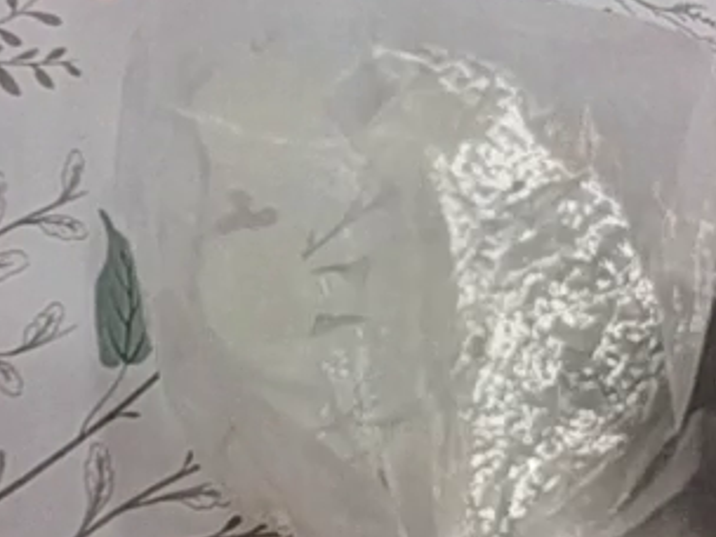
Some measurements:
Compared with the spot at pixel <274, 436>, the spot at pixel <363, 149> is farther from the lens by 2.4 cm.
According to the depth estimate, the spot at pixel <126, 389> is 16.3 cm from the camera.
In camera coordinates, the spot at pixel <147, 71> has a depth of 18.2 cm.
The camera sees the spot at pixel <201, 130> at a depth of 17.3 cm.
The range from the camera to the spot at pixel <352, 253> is 17.2 cm.
